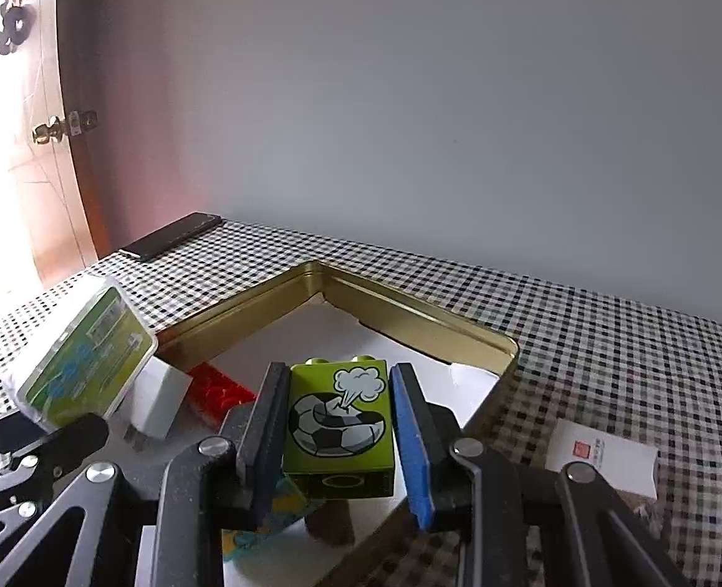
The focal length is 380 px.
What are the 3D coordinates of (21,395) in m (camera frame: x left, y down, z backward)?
(0.135, 0.044, -0.105)

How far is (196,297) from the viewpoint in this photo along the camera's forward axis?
1.228ft

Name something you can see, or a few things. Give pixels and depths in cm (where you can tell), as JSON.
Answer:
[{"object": "table", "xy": [676, 376]}, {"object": "green football brick", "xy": [338, 429], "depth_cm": 10.5}]

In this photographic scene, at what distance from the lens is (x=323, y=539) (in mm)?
162

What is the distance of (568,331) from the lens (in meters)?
0.311

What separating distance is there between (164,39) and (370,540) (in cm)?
73.5

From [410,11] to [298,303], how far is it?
0.328 meters

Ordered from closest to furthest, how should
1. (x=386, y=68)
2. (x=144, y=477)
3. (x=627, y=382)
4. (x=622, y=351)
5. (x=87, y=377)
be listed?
(x=144, y=477) → (x=87, y=377) → (x=627, y=382) → (x=622, y=351) → (x=386, y=68)

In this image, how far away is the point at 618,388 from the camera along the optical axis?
24.3 centimetres

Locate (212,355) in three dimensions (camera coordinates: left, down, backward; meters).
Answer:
(0.114, 0.049, -0.277)

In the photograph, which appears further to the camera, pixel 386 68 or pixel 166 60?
pixel 166 60

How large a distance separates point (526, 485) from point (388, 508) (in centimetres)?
13.1

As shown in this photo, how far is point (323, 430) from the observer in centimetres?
10.5

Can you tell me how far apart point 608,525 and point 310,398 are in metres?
0.088

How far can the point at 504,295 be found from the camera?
36.5cm

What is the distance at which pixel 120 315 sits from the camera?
15.1cm

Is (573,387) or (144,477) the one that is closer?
(144,477)

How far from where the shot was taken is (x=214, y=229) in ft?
1.772
